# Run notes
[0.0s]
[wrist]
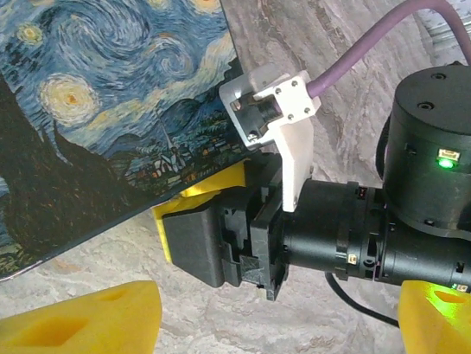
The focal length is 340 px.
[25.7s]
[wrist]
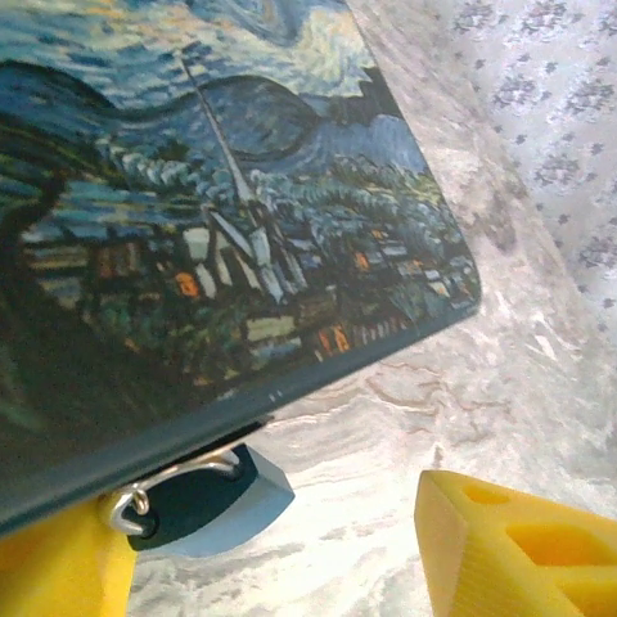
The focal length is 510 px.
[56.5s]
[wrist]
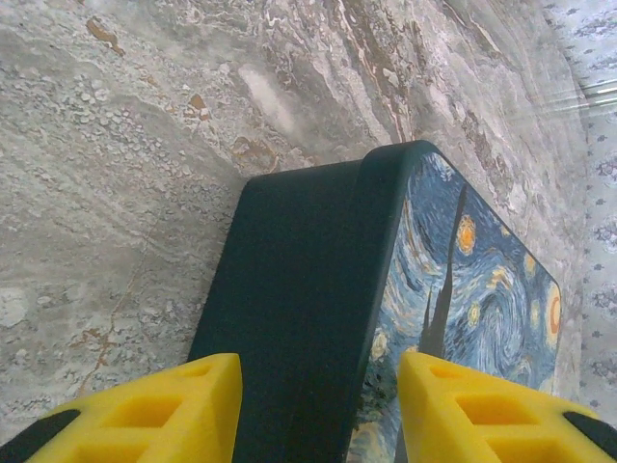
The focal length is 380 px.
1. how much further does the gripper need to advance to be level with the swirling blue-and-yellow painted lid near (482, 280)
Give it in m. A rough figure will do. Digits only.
0.04
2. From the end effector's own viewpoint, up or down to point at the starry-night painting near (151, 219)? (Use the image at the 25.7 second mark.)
up
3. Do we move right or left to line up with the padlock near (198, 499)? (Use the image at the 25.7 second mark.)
left
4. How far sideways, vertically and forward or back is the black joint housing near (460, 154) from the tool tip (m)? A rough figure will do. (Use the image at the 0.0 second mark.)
right by 0.07, up by 0.02, forward by 0.05
